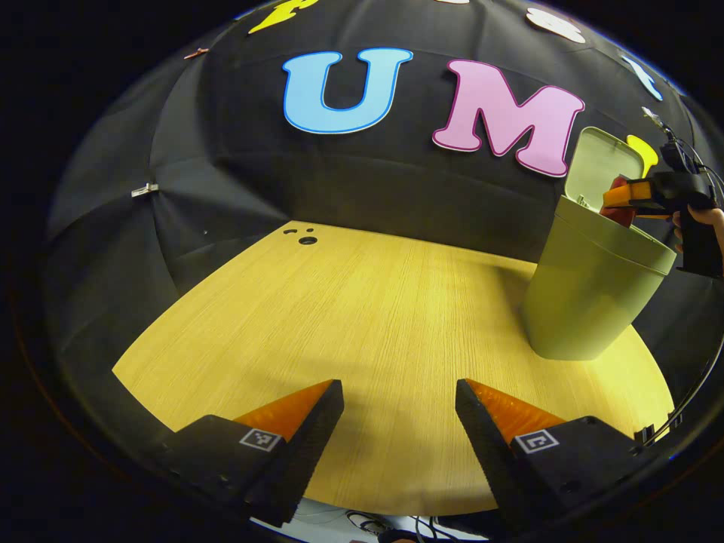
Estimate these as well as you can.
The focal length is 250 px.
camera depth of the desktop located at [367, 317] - 43.3cm
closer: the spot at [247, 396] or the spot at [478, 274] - the spot at [247, 396]
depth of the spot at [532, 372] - 30.5cm
